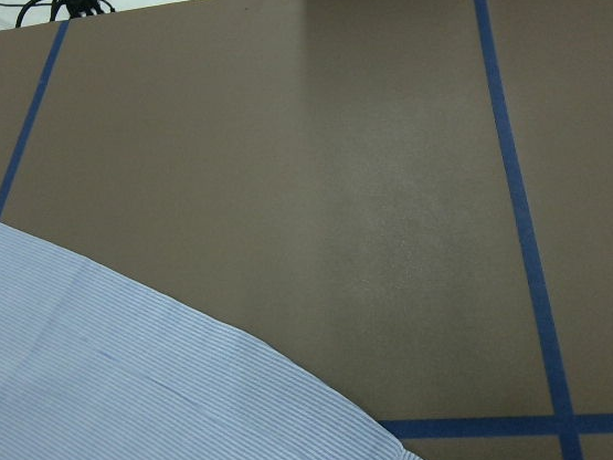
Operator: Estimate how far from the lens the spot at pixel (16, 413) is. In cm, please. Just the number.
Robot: 32.7
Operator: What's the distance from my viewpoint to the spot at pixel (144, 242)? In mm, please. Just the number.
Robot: 373
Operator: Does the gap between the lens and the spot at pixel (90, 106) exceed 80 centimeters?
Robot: no
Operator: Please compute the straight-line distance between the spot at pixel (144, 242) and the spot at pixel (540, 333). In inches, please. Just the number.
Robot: 10.7
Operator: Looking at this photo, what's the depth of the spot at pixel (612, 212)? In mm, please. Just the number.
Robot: 318
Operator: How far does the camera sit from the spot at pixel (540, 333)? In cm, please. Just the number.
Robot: 29.1
